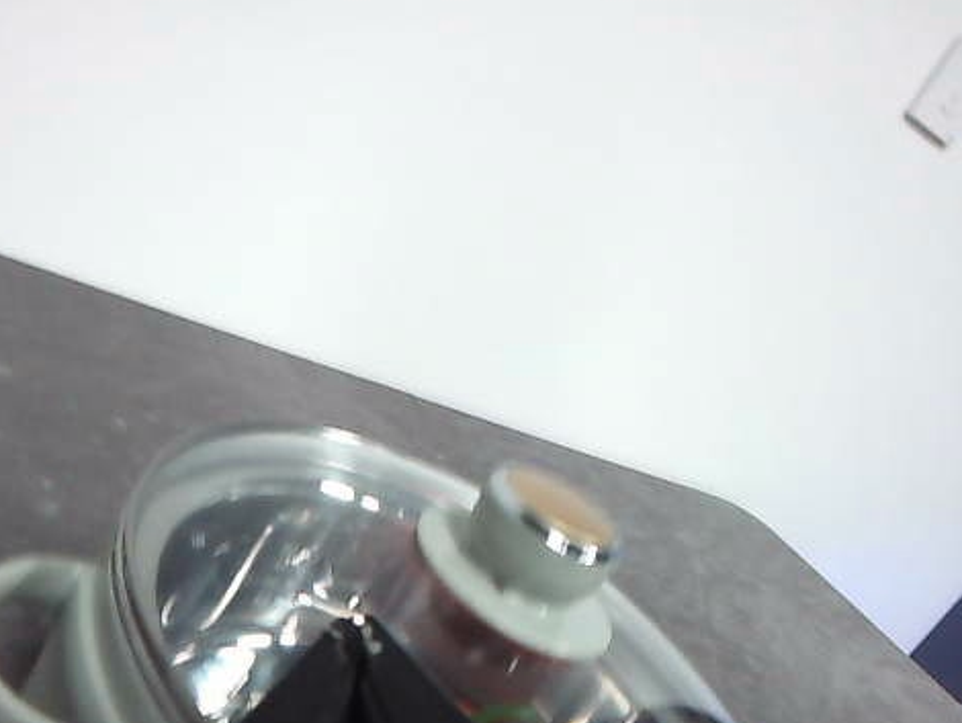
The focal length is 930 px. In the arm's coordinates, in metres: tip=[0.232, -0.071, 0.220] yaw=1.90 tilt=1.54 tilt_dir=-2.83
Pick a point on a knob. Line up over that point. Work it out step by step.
Knob: at (543, 537)
Spot straight below the gripper: below the picture
Gap right in the picture ~ 0.069 m
Gap up in the picture ~ 0.125 m
Picture right, in the arm's axes = (cos(yaw), sin(yaw)) = (cos(1.90), sin(1.90)) = (-0.323, 0.946)
Picture up, in the arm's axes = (-sin(yaw), cos(yaw)) = (-0.946, -0.323)
Move = gap right * picture right + gap up * picture up = 0.069 * (-0.323, 0.946) + 0.125 * (-0.946, -0.323) = (-0.141, 0.025) m
Target = tip + move = (0.232, -0.071) + (-0.141, 0.025) = (0.091, -0.046) m
Length of the move = sqrt((-0.141)**2 + 0.025**2) = 0.143 m
Lined up to begin with (within 0.02 m)? 0.143 >= 0.02, so no
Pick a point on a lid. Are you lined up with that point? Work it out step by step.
Lid: at (281, 564)
Spot straight below the gripper: below the picture
Gap right in the picture ~ 0.020 m
Gap up in the picture ~ 0.211 m
Picture right, in the arm's axes = (cos(yaw), sin(yaw)) = (cos(1.90), sin(1.90)) = (-0.323, 0.946)
Picture up, in the arm's axes = (-sin(yaw), cos(yaw)) = (-0.946, -0.323)
Move = gap right * picture right + gap up * picture up = 0.020 * (-0.323, 0.946) + 0.211 * (-0.946, -0.323) = (-0.206, -0.049) m
Target = tip + move = (0.232, -0.071) + (-0.206, -0.049) = (0.026, -0.120) m
Length of the move = sqrt((-0.206)**2 + (-0.049)**2) = 0.212 m
Lined up (within 0.02 m)? 0.212 >= 0.02, so no
